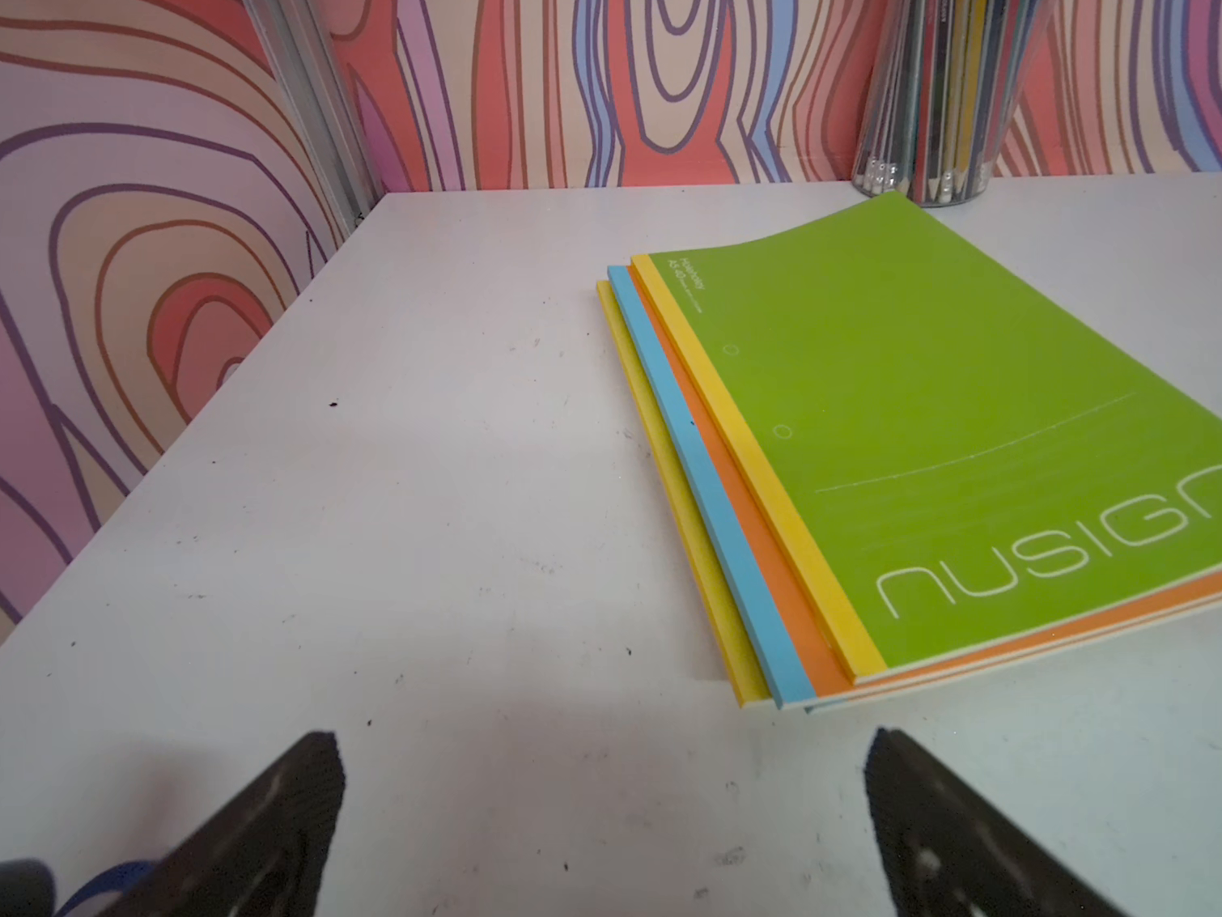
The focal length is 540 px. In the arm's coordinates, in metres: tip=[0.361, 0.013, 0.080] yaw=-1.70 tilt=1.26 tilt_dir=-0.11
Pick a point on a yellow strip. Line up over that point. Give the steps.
Yellow strip: pixel (744, 671)
Spot straight below the gripper: (616, 860)
Gap right in the image ~ 0.039 m
Gap up in the image ~ 0.037 m
Image right, in the arm's axes = (cos(yaw), sin(yaw)) = (cos(-1.70), sin(-1.70)) = (-0.129, -0.992)
Image up, in the arm's axes = (-sin(yaw), cos(yaw)) = (0.992, -0.129)
Move = gap right * image right + gap up * image up = 0.039 * (-0.129, -0.992) + 0.037 * (0.992, -0.129) = (0.032, -0.043) m
Goal = tip + move = (0.361, 0.013) + (0.032, -0.043) = (0.393, -0.030) m
Distance to move = sqrt(0.032**2 + (-0.043)**2) = 0.054 m
Lined up to begin with (within 0.02 m)? 0.054 >= 0.02, so no
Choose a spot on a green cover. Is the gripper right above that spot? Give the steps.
Green cover: pixel (1008, 481)
Spot straight below the gripper: (616, 860)
Gap right in the image ~ 0.132 m
Gap up in the image ~ 0.089 m
Image right, in the arm's axes = (cos(yaw), sin(yaw)) = (cos(-1.70), sin(-1.70)) = (-0.129, -0.992)
Image up, in the arm's axes = (-sin(yaw), cos(yaw)) = (0.992, -0.129)
Move = gap right * image right + gap up * image up = 0.132 * (-0.129, -0.992) + 0.089 * (0.992, -0.129) = (0.071, -0.142) m
Goal = tip + move = (0.361, 0.013) + (0.071, -0.142) = (0.432, -0.129) m
Distance to move = sqrt(0.071**2 + (-0.142)**2) = 0.159 m
Lined up (within 0.02 m)? 0.159 >= 0.02, so no
